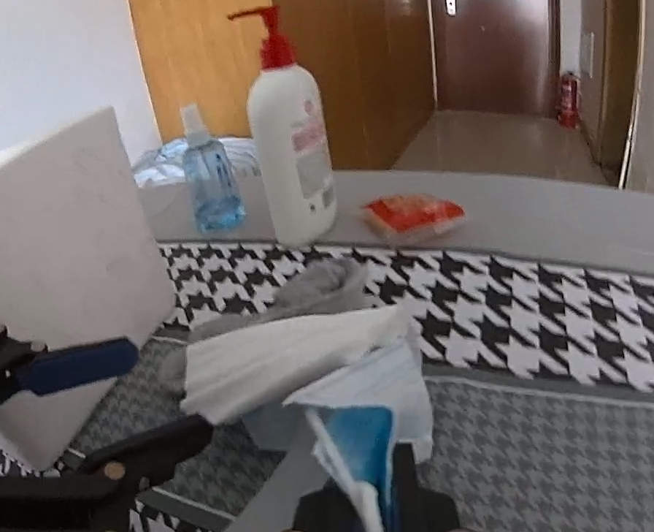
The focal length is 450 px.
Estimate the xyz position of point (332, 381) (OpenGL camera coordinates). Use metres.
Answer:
(0.001, -0.032, -0.123)

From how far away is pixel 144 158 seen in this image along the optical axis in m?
1.574

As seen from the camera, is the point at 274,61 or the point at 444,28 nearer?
the point at 274,61

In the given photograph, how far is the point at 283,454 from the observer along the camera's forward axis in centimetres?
20.1

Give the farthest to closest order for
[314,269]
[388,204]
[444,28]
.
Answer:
[444,28], [388,204], [314,269]

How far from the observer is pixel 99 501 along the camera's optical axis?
4.23 inches

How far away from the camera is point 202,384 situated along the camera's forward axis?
0.530 feet

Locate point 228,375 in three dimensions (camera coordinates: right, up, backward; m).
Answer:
(-0.036, -0.039, -0.155)

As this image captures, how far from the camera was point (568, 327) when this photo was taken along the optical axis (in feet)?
0.795

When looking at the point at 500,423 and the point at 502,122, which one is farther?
the point at 502,122

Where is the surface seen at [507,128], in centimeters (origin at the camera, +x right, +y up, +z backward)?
(130.8, 107.3, -305.6)

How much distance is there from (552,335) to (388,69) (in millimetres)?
2413

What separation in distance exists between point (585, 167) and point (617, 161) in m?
0.206

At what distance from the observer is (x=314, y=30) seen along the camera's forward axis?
150.0 centimetres

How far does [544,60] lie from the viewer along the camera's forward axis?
3.014 meters

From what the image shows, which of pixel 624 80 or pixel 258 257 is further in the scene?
pixel 624 80

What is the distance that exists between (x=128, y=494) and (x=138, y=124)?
5.511 ft

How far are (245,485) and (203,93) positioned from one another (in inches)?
60.57

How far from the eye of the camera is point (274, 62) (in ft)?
1.022

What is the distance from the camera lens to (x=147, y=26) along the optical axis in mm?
1388

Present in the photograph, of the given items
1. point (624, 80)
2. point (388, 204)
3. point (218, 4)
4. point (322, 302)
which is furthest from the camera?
point (624, 80)

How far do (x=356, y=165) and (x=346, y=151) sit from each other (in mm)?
145

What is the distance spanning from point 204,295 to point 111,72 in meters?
1.432
